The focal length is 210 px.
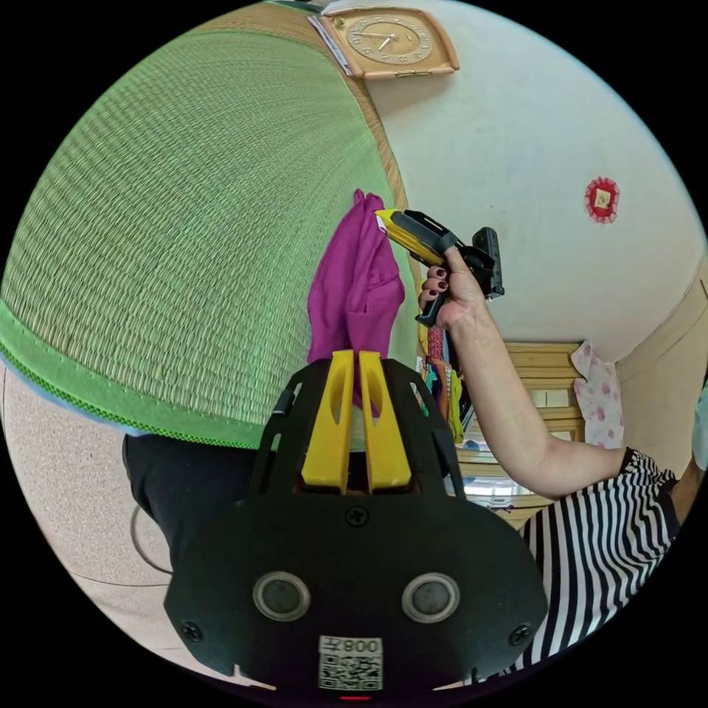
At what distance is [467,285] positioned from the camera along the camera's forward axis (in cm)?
22.6

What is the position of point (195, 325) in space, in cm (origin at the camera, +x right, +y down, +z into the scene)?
(-9.4, -2.1, 9.8)

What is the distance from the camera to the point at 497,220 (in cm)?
74.2

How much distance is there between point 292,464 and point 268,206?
0.198 meters

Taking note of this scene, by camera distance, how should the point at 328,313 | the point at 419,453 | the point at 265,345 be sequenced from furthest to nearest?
the point at 328,313 → the point at 265,345 → the point at 419,453

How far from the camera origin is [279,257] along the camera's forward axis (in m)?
0.164

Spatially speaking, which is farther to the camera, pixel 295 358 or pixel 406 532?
pixel 295 358

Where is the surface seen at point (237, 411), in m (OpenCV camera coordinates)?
(-0.080, 0.033, 0.122)

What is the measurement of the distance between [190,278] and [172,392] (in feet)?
0.216

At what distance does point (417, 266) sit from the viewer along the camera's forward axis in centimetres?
110.6

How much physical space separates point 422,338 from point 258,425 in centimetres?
121.5

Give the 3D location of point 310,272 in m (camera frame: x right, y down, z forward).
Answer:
(-0.049, -0.095, 0.205)

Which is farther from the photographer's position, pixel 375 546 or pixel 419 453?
pixel 419 453

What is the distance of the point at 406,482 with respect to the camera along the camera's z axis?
2.41 inches

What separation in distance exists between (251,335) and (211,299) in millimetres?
40

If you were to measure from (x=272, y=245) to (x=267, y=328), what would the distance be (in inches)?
2.97

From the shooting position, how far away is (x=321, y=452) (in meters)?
0.069

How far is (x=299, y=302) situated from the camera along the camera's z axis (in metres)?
0.189

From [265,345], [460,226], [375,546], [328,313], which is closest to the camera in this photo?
[375,546]

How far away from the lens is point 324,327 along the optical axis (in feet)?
0.670

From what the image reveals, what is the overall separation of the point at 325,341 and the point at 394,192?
2.423ft

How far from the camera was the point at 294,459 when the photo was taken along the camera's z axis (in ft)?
0.218
